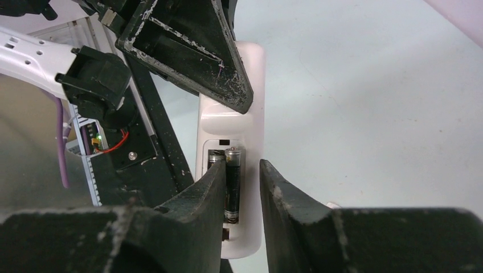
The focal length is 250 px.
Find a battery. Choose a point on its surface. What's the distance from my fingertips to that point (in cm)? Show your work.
Where the fingertips would meet: pixel (242, 165), depth ≈ 14.9 cm
Battery: pixel (233, 152), depth ≈ 15.4 cm
Forward = object depth - fingertip depth = 15.4 - 14.9 = 0.5 cm
Right of the fingertips ≈ -0.6 cm
Down from the fingertips ≈ -0.8 cm
Total distance = sqrt(forward^2 + right^2 + down^2) = sqrt(0.5^2 + (-0.6)^2 + (-0.8)^2) = 1.1 cm
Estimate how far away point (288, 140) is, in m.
0.45
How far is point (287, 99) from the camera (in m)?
0.49
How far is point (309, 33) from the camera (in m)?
0.57
